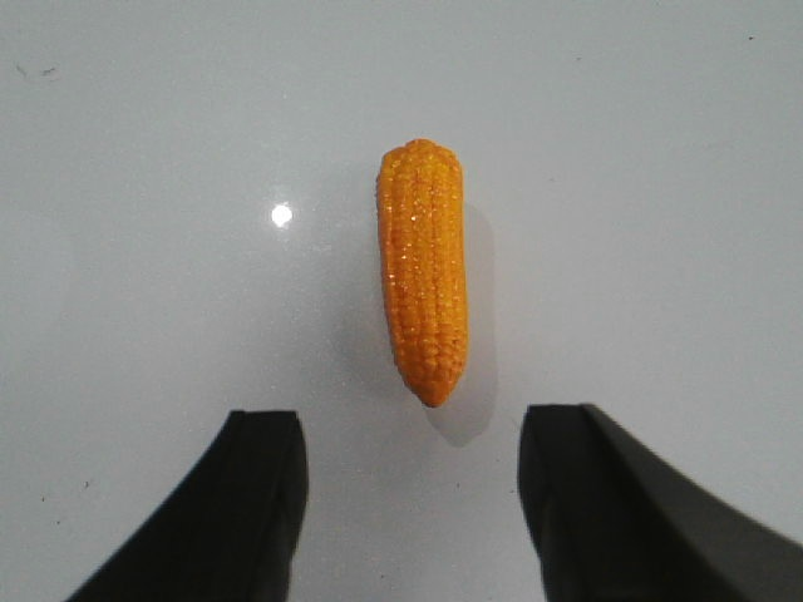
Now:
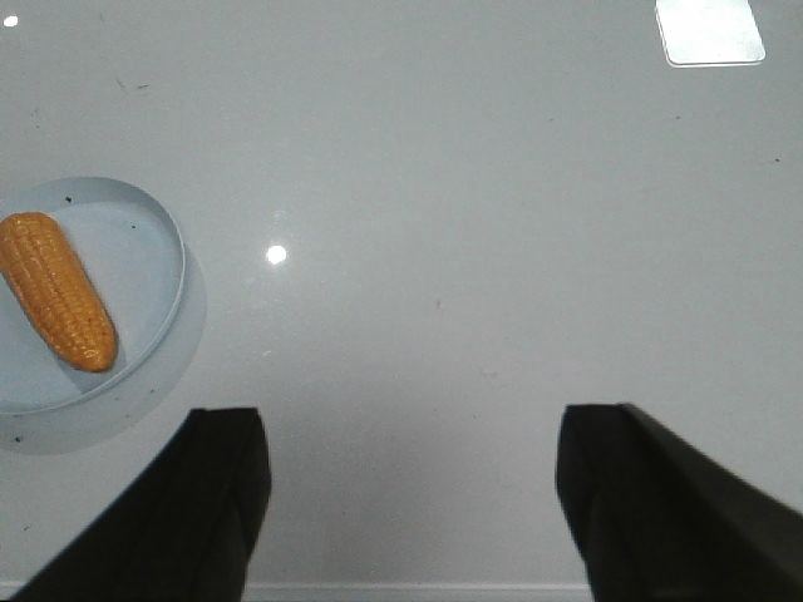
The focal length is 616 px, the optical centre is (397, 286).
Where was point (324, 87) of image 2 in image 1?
[275, 48]
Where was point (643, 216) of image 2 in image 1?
[714, 183]
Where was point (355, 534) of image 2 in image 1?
out of view
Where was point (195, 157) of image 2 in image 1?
[118, 161]
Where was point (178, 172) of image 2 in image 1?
[99, 183]
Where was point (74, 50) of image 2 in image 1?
out of view
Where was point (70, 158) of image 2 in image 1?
out of view
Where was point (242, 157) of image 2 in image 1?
[178, 155]
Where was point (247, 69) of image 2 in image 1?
[176, 35]
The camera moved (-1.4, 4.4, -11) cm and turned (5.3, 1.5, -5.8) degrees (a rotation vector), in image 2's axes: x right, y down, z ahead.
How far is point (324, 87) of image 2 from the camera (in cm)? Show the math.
Same point in image 1: (275, 48)
Lens distortion: small
Corrected for the turn = (275, 48) rotated by (-5.3, -1.5, 5.8) degrees = (284, 99)
Shift in x = 284 - 324 = -40 px
Pixels from centre = 284 - 397 = -113 px
Depth = (focal length · move right - pixels from centre · move ahead) / shift = (616 · (-1.4) - (-113) · (-11)) / (-40) = (-862.4 - 1243) / (-40) = -2105.4 / (-40) = 52.6 cm
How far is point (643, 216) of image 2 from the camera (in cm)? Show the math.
Same point in image 1: (714, 183)
Lens distortion: small
Corrected for the turn = (714, 183) rotated by (-5.3, -1.5, 5.8) degrees = (697, 273)
Shift in y = 273 - 216 = 57 px
Pixels from centre = 273 - 286 = -13 px
Depth = (focal length · move down - pixels from centre · move ahead) / shift = (616 · 4.4 - (-13) · (-11)) / 57 = (2710.4 - 143) / 57 = 2567.4 / 57 = 45.0 cm
